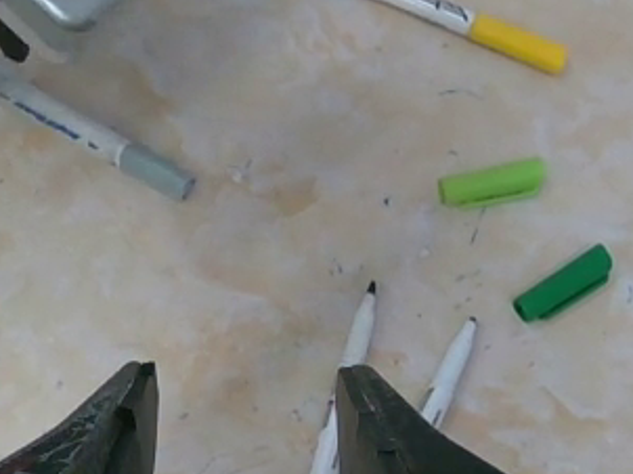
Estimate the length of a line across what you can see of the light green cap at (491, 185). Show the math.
Actual size: about 4.2 cm
Edges: (441, 195), (544, 175)
Size in pixels = sqrt((544 - 441)^2 + (195 - 175)^2) = 105 px
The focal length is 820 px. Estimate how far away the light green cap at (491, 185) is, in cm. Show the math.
Distance from the camera = focal length * actual size / size in pixels = 820 * 4.2 / 105 = 32.8 cm
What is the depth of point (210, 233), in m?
0.336
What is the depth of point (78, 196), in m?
0.342
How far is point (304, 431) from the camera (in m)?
0.316
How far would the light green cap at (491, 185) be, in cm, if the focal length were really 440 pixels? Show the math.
Distance from the camera = focal length * actual size / size in pixels = 440 * 4.2 / 105 = 17.6 cm
